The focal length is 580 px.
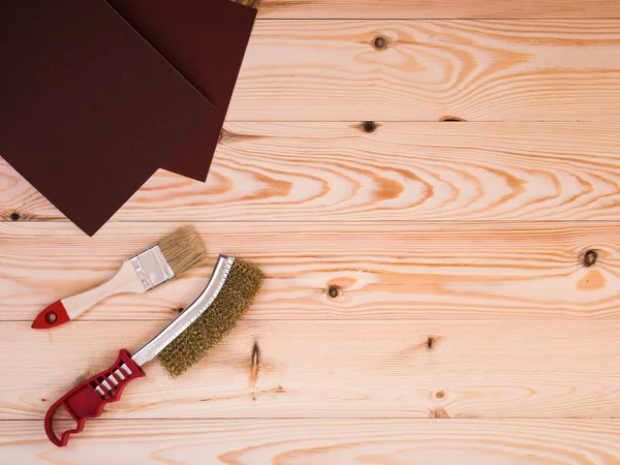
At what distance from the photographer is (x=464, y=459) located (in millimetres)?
875

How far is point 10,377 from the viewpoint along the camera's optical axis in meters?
0.86

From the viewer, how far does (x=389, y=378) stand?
87 cm

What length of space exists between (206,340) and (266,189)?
0.77 ft

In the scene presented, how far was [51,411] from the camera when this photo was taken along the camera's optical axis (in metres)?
0.84

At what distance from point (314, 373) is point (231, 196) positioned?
290 millimetres

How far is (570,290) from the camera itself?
0.87m

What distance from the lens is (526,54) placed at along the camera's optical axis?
0.86 m

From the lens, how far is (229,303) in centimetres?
84

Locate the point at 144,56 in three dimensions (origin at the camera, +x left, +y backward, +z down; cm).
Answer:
(23, -81, -25)

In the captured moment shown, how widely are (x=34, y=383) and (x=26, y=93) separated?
42cm

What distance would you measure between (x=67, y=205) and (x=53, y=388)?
0.27 meters

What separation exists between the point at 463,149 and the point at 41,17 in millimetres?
620

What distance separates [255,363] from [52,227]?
0.36 metres

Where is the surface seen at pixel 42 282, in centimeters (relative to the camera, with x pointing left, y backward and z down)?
(39, -86, 7)

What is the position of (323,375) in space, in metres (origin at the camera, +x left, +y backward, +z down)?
(-0.02, -0.87, 0.21)

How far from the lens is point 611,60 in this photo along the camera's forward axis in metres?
0.86

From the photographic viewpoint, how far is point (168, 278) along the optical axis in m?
0.85
